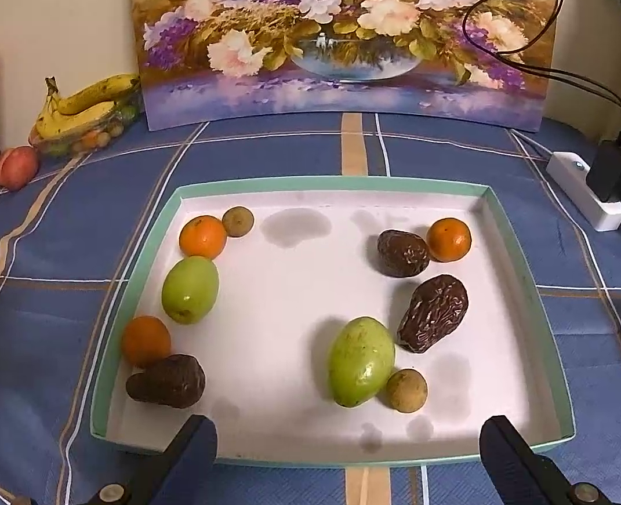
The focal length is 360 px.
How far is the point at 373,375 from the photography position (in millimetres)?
180

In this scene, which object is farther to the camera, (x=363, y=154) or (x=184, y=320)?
(x=363, y=154)

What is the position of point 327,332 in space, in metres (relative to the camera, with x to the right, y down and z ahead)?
(0.011, 0.054, 0.235)

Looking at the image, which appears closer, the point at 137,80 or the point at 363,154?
the point at 363,154

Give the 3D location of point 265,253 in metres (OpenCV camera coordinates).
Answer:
(-0.036, 0.000, 0.290)

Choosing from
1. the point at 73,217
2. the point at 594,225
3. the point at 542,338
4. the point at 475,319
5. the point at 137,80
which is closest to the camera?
the point at 542,338

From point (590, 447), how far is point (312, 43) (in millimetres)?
521

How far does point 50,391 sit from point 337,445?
0.759 ft

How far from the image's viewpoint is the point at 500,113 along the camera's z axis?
44.1 cm

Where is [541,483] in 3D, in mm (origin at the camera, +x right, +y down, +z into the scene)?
(53, 51, 56)

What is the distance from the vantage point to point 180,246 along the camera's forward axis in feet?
0.999

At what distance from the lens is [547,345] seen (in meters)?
0.191

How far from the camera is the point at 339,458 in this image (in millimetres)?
177

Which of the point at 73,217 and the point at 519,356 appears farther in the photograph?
the point at 73,217

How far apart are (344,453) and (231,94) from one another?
466 millimetres

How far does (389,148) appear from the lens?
0.390 meters

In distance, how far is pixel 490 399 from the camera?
19.2 cm

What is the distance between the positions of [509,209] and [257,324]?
265 millimetres

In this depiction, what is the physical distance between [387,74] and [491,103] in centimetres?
15.3

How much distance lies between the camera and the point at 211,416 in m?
0.199

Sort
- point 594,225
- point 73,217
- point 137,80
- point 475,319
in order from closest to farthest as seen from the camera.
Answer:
1. point 475,319
2. point 594,225
3. point 73,217
4. point 137,80

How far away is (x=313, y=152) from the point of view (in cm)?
38.9

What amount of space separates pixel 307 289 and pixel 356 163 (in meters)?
0.167
